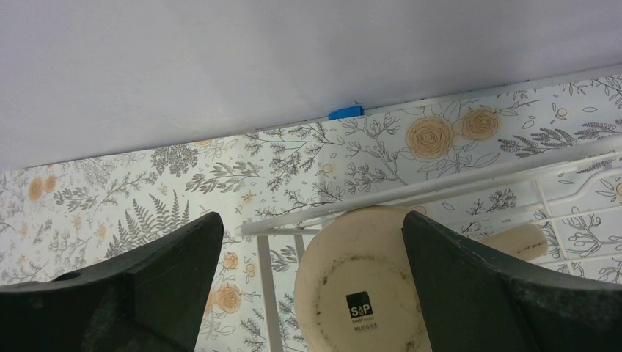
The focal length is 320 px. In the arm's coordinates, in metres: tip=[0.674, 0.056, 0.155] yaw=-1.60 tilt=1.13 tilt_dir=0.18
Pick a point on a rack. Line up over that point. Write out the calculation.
Rack: at (586, 152)
Going straight down, the gripper lands at: (327, 221)
Offset right in the image ≈ 0.154 m
Offset up in the image ≈ 0.053 m
Image right, in the arm's axes = (cos(yaw), sin(yaw)) = (cos(-1.60), sin(-1.60)) = (-0.029, -1.000)
Image up, in the arm's axes = (-sin(yaw), cos(yaw)) = (1.000, -0.029)
Move = offset right × image right + offset up × image up = 0.154 × (-0.029, -1.000) + 0.053 × (1.000, -0.029) = (0.049, -0.156) m
New position = tip + move = (0.674, 0.056) + (0.049, -0.156) = (0.723, -0.100) m
Distance to move = √(0.049² + (-0.156)²) = 0.164 m
Lined up to begin with (within 0.02 m)? 0.164 ≥ 0.02, so no
